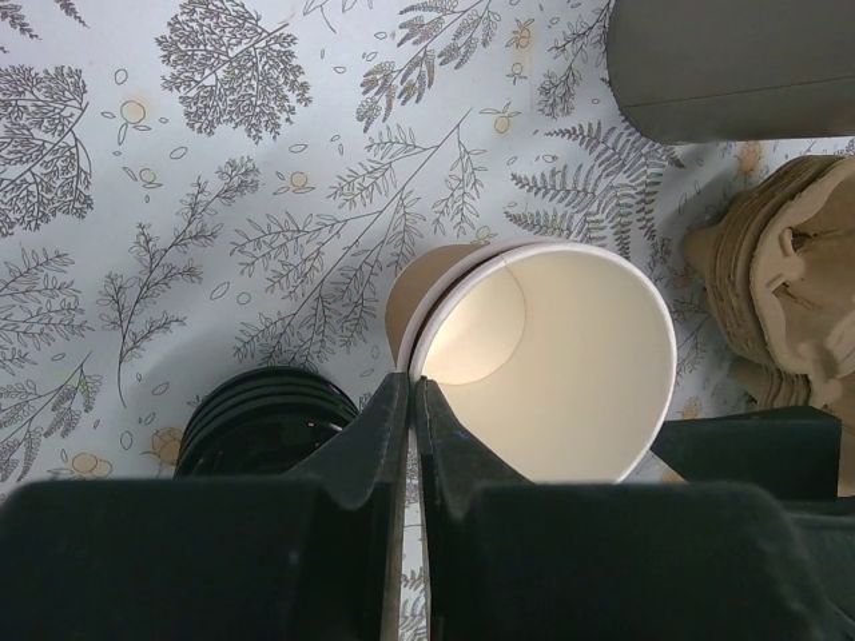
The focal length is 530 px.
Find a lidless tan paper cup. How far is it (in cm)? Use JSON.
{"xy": [544, 341], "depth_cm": 20.6}
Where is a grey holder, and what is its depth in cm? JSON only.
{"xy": [702, 70], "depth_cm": 22.8}
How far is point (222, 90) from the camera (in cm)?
22.5
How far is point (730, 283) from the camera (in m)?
0.272
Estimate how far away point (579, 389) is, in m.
0.191
